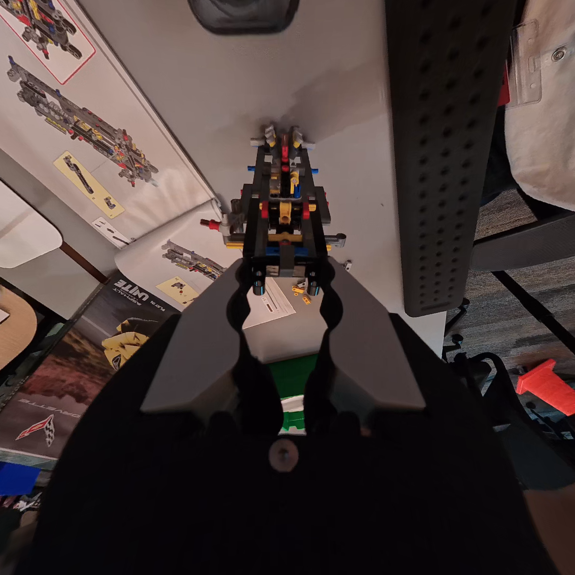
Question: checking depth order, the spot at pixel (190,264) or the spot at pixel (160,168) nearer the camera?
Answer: The spot at pixel (160,168) is closest.

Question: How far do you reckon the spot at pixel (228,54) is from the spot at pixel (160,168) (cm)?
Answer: Best guess: 14.5 cm.

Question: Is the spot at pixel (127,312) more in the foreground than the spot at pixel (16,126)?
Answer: no

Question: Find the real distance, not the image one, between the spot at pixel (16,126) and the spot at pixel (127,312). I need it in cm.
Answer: I'd say 26.1 cm.

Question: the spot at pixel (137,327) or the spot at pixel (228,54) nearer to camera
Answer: The spot at pixel (228,54) sits closer.

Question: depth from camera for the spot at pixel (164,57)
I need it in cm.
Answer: It's roughly 23.8 cm from the lens.

